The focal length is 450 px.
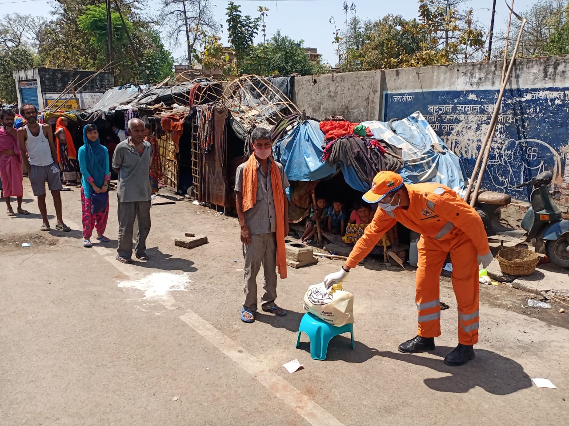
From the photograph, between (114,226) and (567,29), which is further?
(567,29)

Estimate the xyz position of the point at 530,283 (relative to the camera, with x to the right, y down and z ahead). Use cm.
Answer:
(302, 86, 554)

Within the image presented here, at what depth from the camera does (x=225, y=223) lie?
8.90m

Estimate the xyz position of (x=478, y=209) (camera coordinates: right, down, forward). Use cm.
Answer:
(287, -6, 670)

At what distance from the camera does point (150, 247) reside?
7070 millimetres

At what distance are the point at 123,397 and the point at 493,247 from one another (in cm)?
533

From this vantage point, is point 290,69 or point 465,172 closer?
point 465,172

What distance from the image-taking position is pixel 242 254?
691cm

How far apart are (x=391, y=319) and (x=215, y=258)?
2.92 metres

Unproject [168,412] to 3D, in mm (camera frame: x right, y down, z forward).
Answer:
(-771, 1331, 3014)

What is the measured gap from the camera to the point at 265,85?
1050 centimetres

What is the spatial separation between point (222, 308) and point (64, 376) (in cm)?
171

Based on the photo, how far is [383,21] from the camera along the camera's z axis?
20.7m

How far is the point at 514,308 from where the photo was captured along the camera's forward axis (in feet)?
16.4

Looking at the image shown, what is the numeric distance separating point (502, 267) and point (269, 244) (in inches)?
128

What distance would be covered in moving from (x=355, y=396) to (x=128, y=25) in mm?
27847

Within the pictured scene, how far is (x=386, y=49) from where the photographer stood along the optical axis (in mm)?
18703

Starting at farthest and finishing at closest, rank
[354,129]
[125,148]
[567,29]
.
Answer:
[567,29], [354,129], [125,148]

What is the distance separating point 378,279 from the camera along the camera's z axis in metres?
5.89

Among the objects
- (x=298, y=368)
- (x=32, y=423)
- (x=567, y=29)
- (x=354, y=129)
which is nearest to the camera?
(x=32, y=423)

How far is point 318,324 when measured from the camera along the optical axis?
3697mm

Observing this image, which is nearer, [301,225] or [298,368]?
[298,368]

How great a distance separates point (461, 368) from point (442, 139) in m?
5.06
